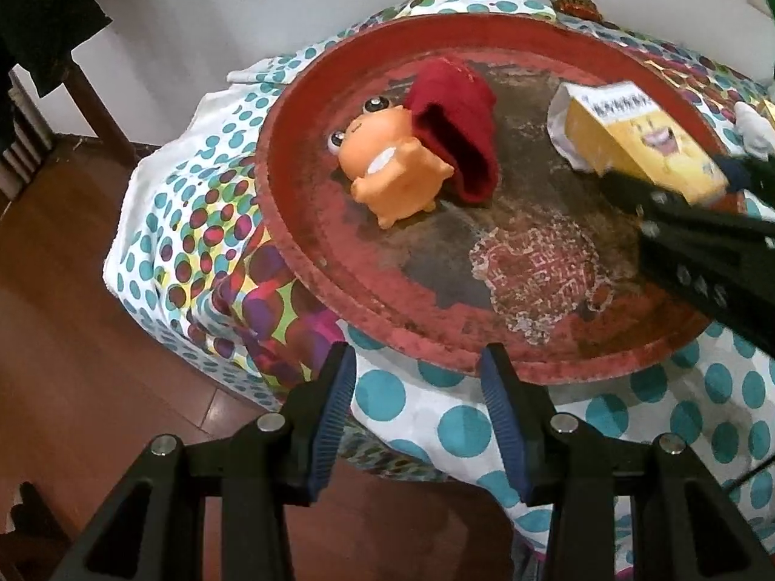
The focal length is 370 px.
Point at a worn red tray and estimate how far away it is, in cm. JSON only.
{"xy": [535, 272], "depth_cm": 19.5}
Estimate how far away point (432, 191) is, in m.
0.199
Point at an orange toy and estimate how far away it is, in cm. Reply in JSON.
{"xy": [397, 179], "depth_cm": 18.0}
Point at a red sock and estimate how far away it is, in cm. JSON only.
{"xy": [451, 102], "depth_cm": 18.4}
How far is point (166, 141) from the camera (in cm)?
101.1
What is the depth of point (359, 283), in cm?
19.6
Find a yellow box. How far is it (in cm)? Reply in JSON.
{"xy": [616, 127], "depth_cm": 16.0}
